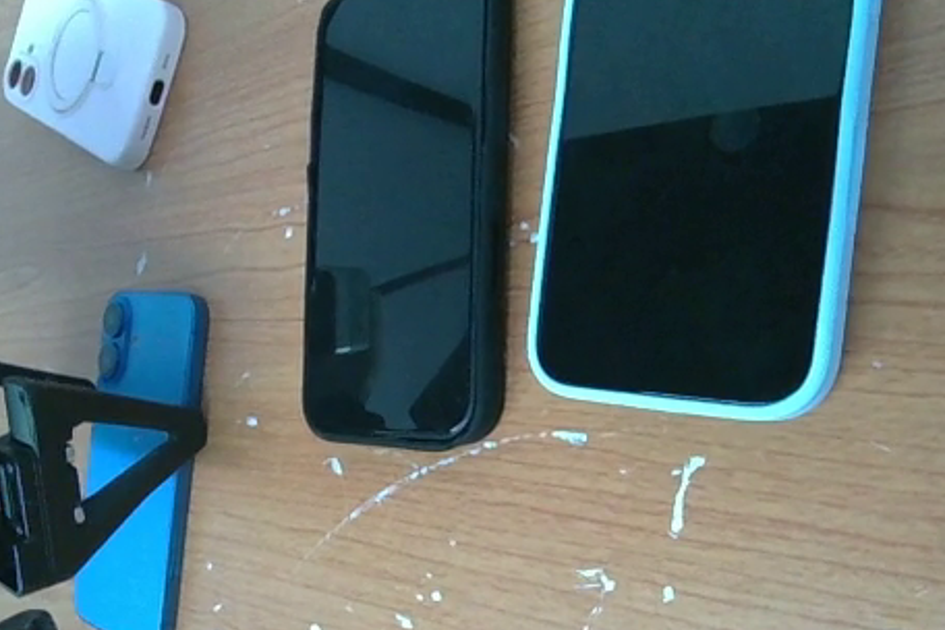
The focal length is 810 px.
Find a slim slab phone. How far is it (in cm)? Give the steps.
Location: (693, 264)
Opposite edges: (553, 122), (862, 158)
Apparent span = sqrt((862 - 553)**2 + (158 - 122)**2) = 311 px
Real span ~ 7.6 cm
Distance = focal length * real span / apparent span = 810 * 7.6 / 311 = 19.8 cm
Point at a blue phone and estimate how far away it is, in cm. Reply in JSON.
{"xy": [154, 332], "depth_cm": 32.9}
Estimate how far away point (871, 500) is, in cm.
17.0
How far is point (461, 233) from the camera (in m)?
0.23
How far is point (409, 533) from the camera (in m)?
0.25
